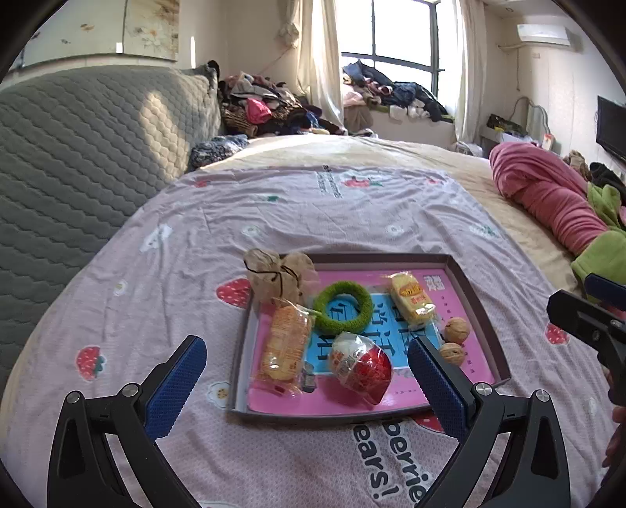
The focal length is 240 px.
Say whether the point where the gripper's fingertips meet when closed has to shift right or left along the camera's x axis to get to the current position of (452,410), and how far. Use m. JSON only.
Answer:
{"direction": "right", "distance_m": 0.051}

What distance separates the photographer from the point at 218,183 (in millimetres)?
644

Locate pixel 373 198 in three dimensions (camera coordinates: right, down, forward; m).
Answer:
(0.153, -0.167, 0.548)

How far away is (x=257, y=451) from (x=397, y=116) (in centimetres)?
286.3

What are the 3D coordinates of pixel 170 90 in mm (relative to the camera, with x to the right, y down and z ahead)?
(-638, -817, 749)

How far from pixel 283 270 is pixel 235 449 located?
21.3 centimetres

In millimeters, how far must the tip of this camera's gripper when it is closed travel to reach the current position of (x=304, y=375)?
136

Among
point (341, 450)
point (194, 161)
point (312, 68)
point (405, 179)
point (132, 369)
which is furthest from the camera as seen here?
point (312, 68)

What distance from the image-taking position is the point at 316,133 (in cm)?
161.2

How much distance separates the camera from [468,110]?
1.826m

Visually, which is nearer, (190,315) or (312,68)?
(190,315)

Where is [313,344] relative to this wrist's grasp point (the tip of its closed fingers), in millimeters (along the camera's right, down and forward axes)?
(6, 54, 140)

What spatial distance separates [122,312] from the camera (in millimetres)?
288

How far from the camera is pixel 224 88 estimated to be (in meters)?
1.394

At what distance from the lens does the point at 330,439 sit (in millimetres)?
188

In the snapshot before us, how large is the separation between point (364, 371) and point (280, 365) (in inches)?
3.19

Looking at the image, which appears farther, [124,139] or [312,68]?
[312,68]

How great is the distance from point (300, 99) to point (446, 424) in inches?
99.13

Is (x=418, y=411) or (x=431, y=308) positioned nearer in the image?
(x=418, y=411)

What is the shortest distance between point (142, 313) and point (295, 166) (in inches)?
24.71

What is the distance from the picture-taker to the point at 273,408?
0.208 meters

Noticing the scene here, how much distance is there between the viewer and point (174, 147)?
0.818m

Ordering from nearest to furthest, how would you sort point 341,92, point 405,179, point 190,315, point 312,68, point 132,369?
1. point 132,369
2. point 190,315
3. point 405,179
4. point 312,68
5. point 341,92

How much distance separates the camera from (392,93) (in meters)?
2.073

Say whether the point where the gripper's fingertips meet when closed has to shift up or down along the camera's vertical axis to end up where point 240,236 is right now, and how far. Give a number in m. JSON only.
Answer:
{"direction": "up", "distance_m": 0.092}

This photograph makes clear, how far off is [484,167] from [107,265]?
5.330 ft

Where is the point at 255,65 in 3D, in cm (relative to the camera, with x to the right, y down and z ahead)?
(-53.5, -200.7, 172.7)
